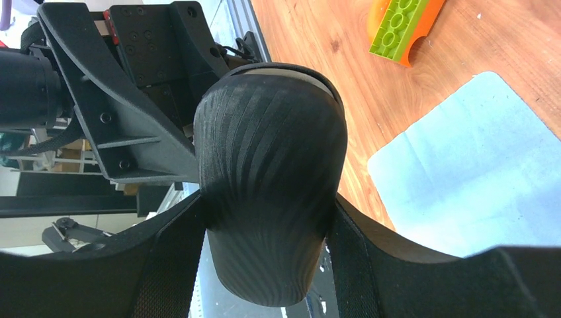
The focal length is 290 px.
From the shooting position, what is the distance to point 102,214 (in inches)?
154.26

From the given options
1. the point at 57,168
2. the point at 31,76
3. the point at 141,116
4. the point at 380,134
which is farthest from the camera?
the point at 57,168

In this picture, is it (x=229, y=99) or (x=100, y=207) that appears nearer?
(x=229, y=99)

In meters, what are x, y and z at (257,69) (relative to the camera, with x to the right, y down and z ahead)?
(-0.008, -0.032, 0.103)

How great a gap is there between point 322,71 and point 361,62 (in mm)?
66

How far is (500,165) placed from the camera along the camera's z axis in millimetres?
207

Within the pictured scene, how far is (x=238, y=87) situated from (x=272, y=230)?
0.061 metres

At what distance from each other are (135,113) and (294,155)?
103 mm

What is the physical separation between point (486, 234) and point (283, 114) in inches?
8.11

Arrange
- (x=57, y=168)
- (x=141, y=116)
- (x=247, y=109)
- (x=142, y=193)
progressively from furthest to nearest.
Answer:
(x=57, y=168)
(x=142, y=193)
(x=141, y=116)
(x=247, y=109)

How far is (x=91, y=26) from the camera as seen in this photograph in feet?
0.493

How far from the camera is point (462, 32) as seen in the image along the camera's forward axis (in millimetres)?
235

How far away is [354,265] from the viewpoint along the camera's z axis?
0.093 meters

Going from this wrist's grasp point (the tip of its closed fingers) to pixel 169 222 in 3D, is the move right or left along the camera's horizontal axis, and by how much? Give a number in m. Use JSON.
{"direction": "left", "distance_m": 0.031}

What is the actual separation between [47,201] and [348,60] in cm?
449.4

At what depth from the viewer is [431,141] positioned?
0.820ft

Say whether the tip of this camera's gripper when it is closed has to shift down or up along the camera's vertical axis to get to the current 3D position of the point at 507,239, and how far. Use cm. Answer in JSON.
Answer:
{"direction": "down", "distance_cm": 3.9}

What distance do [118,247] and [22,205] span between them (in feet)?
15.102

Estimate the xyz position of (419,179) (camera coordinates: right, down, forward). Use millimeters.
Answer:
(128, 20, 256)

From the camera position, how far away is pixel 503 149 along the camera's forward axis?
206mm

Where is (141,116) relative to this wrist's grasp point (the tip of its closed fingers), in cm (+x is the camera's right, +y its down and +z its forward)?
(-6.8, -4.1, 0.4)

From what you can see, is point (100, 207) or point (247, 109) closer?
point (247, 109)

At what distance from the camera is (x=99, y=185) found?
13.440ft

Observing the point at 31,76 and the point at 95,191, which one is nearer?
the point at 31,76

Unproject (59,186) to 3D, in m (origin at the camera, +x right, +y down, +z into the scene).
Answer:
(-2.992, 0.399, 3.867)

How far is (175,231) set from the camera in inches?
3.93

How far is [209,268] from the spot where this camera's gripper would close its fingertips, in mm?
558
